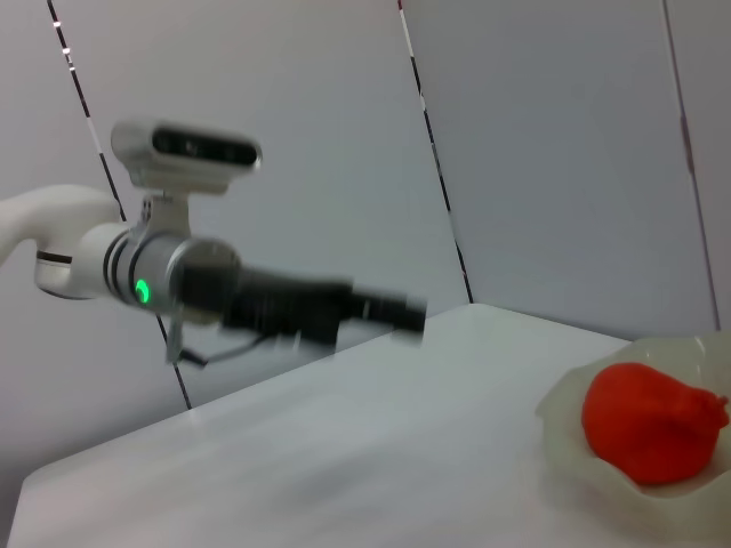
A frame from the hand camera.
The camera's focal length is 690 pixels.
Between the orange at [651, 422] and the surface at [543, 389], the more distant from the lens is the surface at [543, 389].
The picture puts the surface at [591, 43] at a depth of 63 cm.
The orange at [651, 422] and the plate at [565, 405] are 6 cm apart.
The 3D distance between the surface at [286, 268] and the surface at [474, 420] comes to 37 cm.
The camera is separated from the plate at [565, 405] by 48 cm.
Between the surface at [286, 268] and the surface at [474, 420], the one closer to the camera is the surface at [474, 420].
